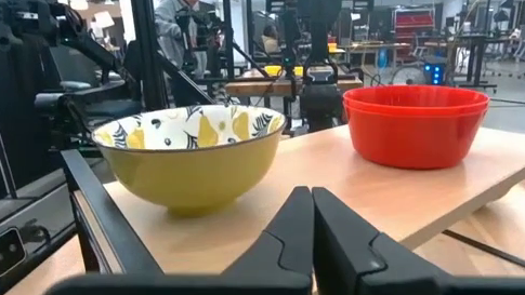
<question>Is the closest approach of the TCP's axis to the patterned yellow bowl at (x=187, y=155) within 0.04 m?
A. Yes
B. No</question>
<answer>B.</answer>
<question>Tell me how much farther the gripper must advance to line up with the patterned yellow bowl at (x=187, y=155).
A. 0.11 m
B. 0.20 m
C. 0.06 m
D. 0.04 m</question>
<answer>C.</answer>
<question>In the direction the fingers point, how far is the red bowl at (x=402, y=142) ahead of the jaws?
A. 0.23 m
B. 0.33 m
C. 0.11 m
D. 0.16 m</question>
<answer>D.</answer>
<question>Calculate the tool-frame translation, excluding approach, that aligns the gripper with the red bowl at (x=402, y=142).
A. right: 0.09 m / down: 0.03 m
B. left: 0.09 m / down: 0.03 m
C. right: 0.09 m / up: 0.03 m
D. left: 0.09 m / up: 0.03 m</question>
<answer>A.</answer>
